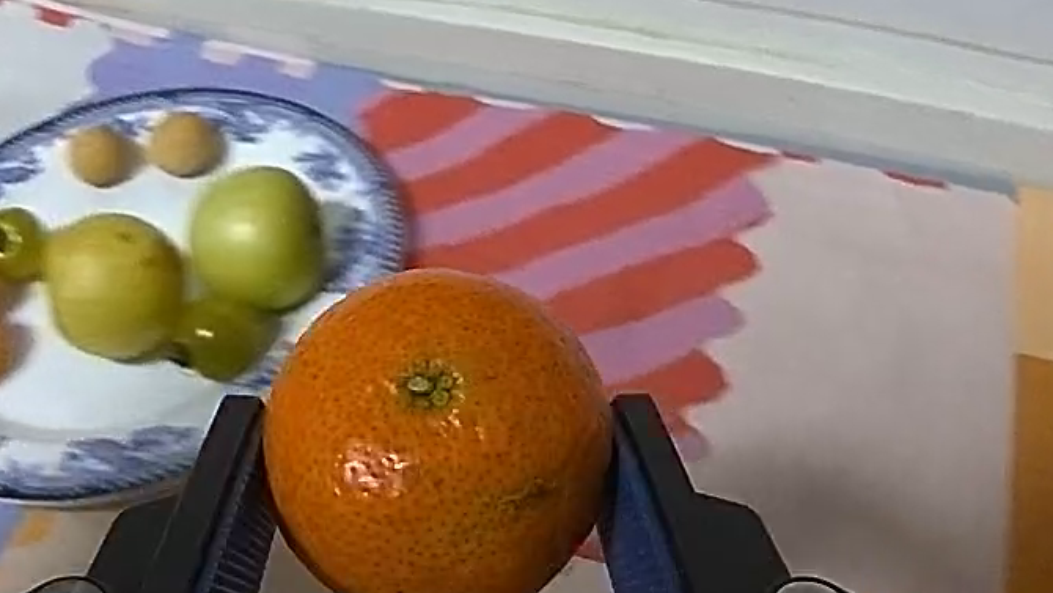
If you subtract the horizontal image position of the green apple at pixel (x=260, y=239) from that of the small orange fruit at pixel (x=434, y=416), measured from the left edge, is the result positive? yes
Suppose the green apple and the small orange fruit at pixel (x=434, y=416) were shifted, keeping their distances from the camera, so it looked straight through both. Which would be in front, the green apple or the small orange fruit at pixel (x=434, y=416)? the small orange fruit
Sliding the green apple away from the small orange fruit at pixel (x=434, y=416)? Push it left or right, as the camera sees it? left
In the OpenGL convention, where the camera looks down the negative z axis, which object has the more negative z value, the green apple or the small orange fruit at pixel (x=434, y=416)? the green apple
